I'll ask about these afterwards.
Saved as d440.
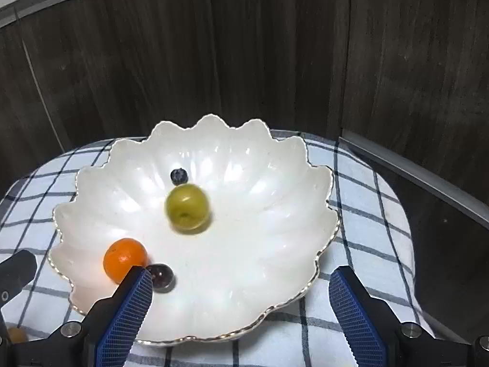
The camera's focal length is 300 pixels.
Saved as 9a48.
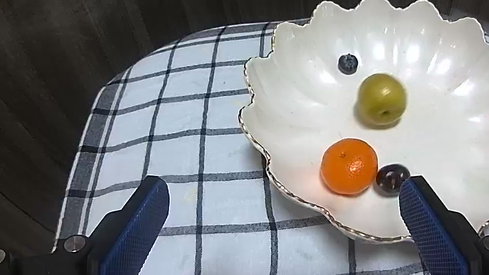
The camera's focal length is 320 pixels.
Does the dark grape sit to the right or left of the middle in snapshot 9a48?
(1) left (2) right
2
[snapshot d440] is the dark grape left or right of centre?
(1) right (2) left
2
